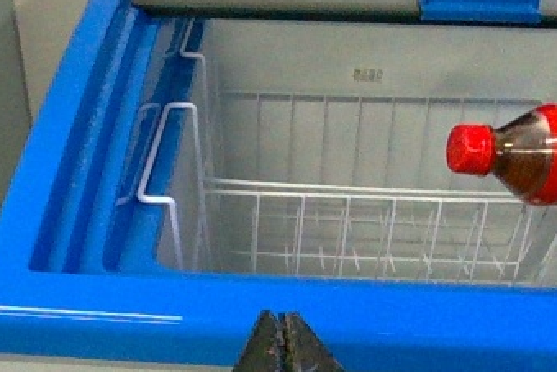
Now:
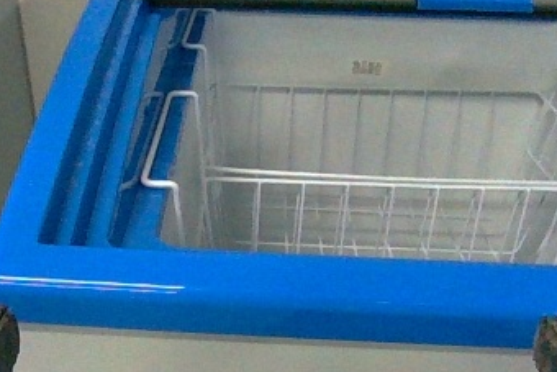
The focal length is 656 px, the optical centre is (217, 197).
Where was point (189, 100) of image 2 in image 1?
[187, 112]
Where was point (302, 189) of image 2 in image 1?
[302, 202]
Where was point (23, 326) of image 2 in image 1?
[14, 358]
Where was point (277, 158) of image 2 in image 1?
[276, 166]
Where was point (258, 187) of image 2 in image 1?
[257, 200]
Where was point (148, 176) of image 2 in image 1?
[144, 191]
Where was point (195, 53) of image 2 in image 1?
[193, 62]
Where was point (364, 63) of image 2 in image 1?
[365, 70]
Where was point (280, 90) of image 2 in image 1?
[280, 98]
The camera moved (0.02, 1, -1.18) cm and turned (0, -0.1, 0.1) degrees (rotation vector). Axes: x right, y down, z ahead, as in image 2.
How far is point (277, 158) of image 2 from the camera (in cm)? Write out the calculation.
Match in image 1: (276, 166)
Lens distortion: small
Without the rotation = (276, 166) rotated by (0, 0.1, -0.1) degrees = (277, 166)
Disparity in y = 166 - 158 = 8 px, too small to triangulate
Estimated depth: about 82.7 cm
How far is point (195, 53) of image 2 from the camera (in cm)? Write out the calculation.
Match in image 1: (193, 62)
Lens distortion: small
Without the rotation = (193, 62) rotated by (0, 0.1, -0.1) degrees = (194, 62)
Disparity in y = 62 - 53 = 9 px, too small to triangulate
Estimated depth: about 58.3 cm
